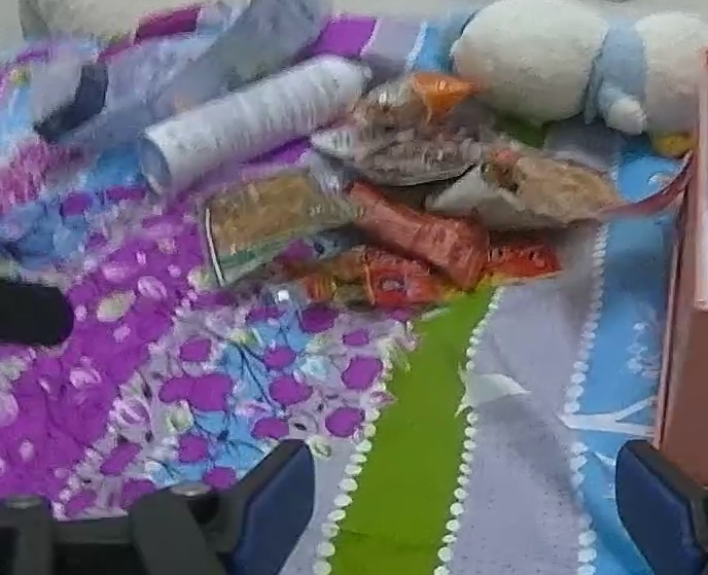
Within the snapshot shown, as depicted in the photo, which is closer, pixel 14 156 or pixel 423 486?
pixel 423 486

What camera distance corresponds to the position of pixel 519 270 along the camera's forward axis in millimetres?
457

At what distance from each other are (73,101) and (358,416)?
1.243ft

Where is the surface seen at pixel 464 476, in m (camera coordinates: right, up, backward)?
(0.048, -0.085, -0.332)

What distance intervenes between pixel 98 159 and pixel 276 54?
0.172 meters

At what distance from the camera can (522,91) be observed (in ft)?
1.851

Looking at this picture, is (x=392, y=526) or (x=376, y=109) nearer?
(x=392, y=526)

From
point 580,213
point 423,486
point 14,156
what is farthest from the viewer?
point 14,156

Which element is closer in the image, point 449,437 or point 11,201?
point 449,437

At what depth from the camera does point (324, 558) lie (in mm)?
302

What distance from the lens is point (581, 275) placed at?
44.4 centimetres

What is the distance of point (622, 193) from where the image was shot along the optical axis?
51.4cm

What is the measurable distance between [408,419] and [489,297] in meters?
0.110

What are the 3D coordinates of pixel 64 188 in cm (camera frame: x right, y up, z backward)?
(-23.2, 7.7, -57.6)

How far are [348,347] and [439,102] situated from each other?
0.817ft

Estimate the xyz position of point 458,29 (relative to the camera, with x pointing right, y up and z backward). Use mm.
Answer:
(87, 226, -637)

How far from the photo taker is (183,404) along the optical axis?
0.380m

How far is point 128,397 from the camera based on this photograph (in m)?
0.390

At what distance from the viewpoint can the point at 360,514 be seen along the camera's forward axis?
31.6 cm

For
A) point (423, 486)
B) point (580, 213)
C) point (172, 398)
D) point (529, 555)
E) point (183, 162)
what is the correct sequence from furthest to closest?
point (183, 162) → point (580, 213) → point (172, 398) → point (423, 486) → point (529, 555)

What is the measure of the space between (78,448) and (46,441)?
2.2 cm

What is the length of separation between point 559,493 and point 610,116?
1.096 feet

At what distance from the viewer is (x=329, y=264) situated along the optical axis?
1.553 ft
